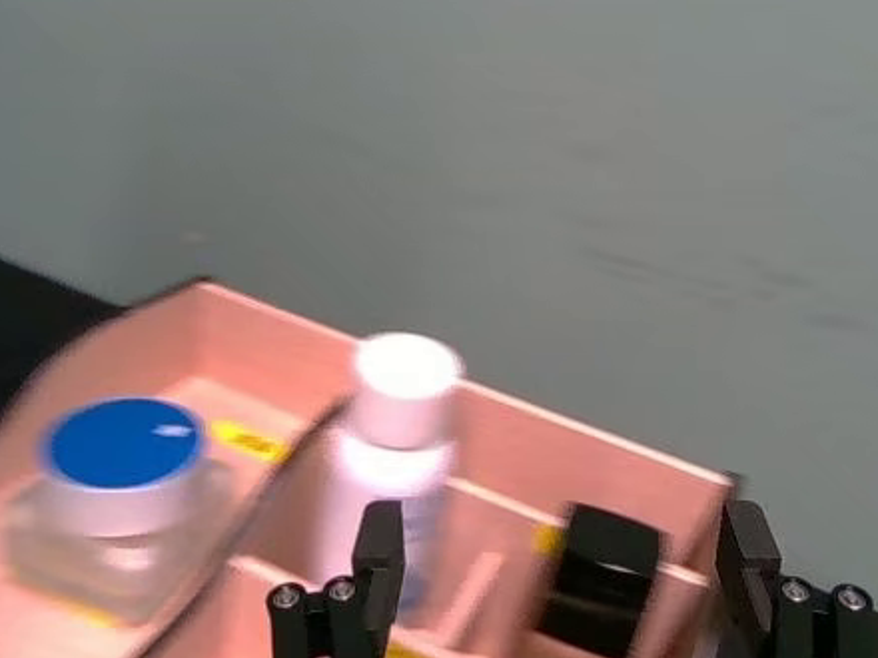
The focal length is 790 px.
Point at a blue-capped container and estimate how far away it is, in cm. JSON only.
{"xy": [120, 511], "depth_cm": 25.5}
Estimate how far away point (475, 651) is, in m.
0.32
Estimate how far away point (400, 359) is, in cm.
26.3
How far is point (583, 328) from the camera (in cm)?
49.9
